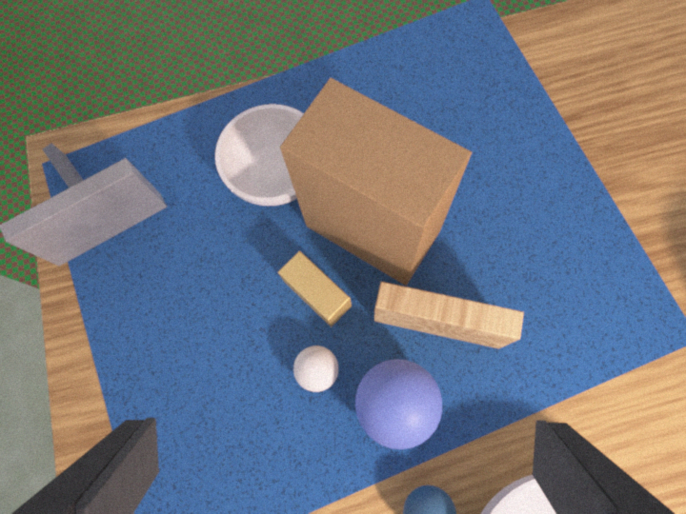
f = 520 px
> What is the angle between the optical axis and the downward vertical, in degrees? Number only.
17
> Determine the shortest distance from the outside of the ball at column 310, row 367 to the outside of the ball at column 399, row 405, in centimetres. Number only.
2
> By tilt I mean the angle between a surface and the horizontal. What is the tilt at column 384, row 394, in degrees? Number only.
23
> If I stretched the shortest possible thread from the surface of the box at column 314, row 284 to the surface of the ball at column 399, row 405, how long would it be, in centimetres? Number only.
5
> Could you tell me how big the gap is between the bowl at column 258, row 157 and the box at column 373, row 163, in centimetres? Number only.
1
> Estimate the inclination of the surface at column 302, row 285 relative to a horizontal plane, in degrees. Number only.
1
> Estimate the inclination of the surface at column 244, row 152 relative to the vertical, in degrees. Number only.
46
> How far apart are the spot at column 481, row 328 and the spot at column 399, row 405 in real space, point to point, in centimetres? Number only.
8
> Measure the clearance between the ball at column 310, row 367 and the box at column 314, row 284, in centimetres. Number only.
2
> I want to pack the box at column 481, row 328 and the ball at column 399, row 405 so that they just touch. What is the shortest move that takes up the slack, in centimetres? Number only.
3
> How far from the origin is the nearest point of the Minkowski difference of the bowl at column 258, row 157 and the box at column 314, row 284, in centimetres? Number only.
5
